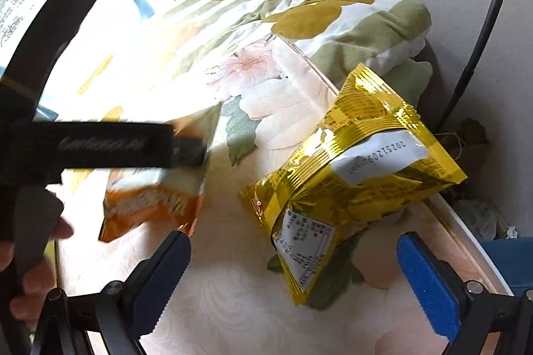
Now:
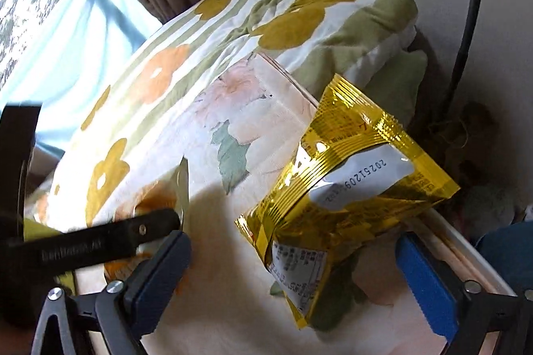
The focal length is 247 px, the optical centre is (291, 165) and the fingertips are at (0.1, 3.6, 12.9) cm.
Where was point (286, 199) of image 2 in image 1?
[307, 168]
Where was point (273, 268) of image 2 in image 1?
[280, 238]
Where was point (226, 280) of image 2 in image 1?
[222, 251]
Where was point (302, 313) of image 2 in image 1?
[302, 288]
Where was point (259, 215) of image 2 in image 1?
[273, 183]
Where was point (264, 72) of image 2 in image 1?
[282, 54]
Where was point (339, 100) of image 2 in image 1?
[362, 87]
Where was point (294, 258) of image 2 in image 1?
[305, 228]
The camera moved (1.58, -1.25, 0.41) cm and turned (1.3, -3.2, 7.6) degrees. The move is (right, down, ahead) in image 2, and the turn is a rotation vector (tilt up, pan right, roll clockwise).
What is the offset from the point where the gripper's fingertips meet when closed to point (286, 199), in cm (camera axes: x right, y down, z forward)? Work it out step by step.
In image 1: (307, 168)
Lens distortion: small
Without the rotation = (307, 168) rotated by (-1.3, 3.2, -7.6) degrees = (322, 171)
Shift in x = 322 - 286 = 36 px
Pixels from centre = 322 - 291 = 31 px
Depth = (focal length · move right - pixels from centre · move ahead) / shift = (247 · 1.58 - 31 · 0.41) / 36 = (390.26 - 12.71) / 36 = 377.55 / 36 = 10.5 cm
Right of the camera = (x - centre x) · depth / focal length = (286 - 291) · 10.5 / 247 = -0.2 cm
Down from the camera = (y - centre y) · depth / focal length = (199 - 165) · 10.5 / 247 = 1.4 cm
Offset = (right, down, depth) - fingertips = (-0.2, 1.4, 10.5) - (0.1, 3.6, 12.9) = (-0.3, -2.2, -2.4) cm
If I closed now, would that point be between the fingertips? no
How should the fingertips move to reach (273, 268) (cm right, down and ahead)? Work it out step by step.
In image 1: (280, 238)
Lens distortion: small
Without the rotation = (280, 238) rotated by (-1.3, 3.2, -7.6) degrees = (304, 244)
Shift in x = 304 - 273 = 31 px
Pixels from centre = 304 - 291 = 13 px
Depth = (focal length · move right - pixels from centre · move ahead) / shift = (247 · 1.58 - 13 · 0.41) / 31 = (390.26 - 5.33) / 31 = 384.93 / 31 = 12.4 cm
Right of the camera ≈ -1.0 cm
Down from the camera ≈ 5.5 cm
Offset = (right, down, depth) - fingertips = (-1.0, 5.5, 12.4) - (0.1, 3.6, 12.9) = (-1.1, 1.9, -0.5) cm
If I closed now, would that point be between the fingertips? maybe
